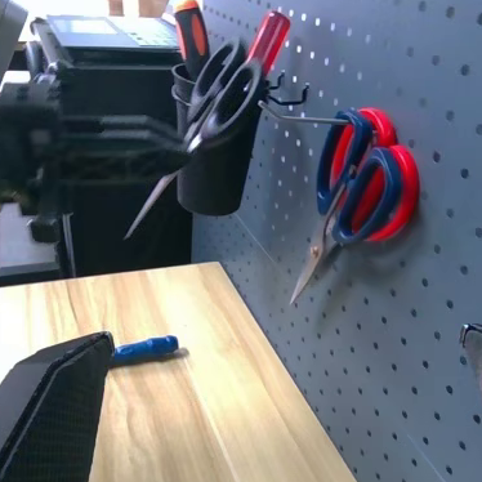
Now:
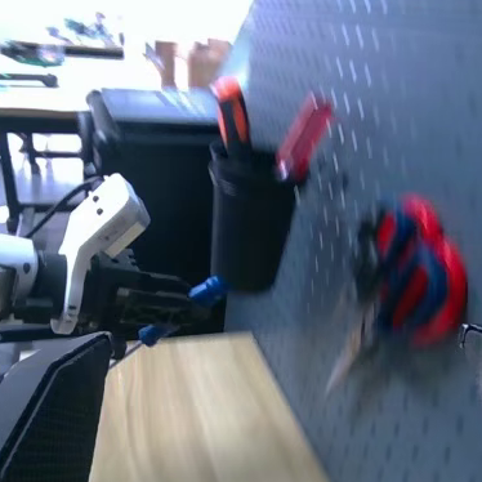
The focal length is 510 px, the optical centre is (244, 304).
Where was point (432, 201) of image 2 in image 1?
[386, 109]
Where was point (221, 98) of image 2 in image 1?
[177, 10]
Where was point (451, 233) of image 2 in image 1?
[404, 138]
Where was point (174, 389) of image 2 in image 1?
[148, 315]
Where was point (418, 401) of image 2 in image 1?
[377, 299]
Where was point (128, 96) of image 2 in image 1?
[76, 23]
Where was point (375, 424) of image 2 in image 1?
[339, 327]
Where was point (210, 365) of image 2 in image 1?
[181, 291]
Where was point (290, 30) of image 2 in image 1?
out of view
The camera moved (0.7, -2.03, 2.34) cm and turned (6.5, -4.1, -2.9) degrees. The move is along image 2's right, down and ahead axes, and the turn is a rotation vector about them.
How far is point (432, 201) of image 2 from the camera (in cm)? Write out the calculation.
In image 1: (386, 109)
Lens distortion: small
With the camera's turn undone = (386, 109) rotated by (-6.5, 4.1, 2.9) degrees = (429, 177)
Parallax in y = 177 - 201 = -24 px
Pixels from centre = 177 - 304 = -127 px
Depth = (focal length * move down - pixels from centre * move ahead) / parallax = (510 * (-2.03) - (-127) * 2.34) / (-24) = (-1035.3 - (-297.18)) / (-24) = -738.12 / (-24) = 30.8 cm
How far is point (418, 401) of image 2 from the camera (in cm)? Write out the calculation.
In image 1: (377, 299)
Lens distortion: small
With the camera's turn undone = (377, 299) rotated by (-6.5, 4.1, 2.9) degrees = (416, 365)
Parallax in y = 365 - 401 = -36 px
Pixels from centre = 365 - 304 = 61 px
Depth = (focal length * move down - pixels from centre * move ahead) / parallax = (510 * (-2.03) - 61 * 2.34) / (-36) = (-1035.3 - 142.74) / (-36) = -1178.04 / (-36) = 32.7 cm
